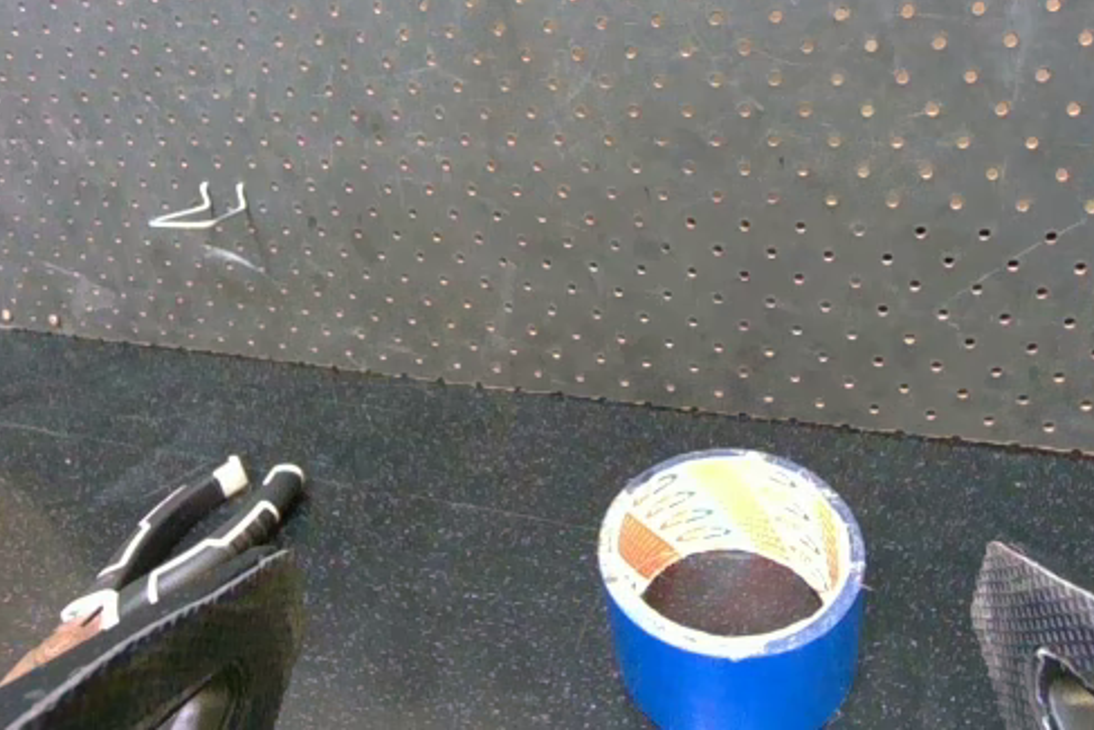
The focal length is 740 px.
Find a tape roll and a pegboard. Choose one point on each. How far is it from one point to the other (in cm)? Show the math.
Tape roll: pixel (724, 497), depth ≈ 29.0 cm
Pegboard: pixel (928, 194), depth ≈ 31.5 cm
Gap in the image plane ≈ 15.4 cm
Depth gap = 31.5 - 29.0 = 2.5 cm
Total distance = sqrt(gap in the image plane^2 + depth gap^2) = sqrt(15.4^2 + 2.5^2) = 15.6 cm
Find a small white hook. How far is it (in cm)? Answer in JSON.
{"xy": [165, 221], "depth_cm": 45.7}
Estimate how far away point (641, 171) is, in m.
0.35
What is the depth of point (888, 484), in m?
0.34
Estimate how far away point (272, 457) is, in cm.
39.1
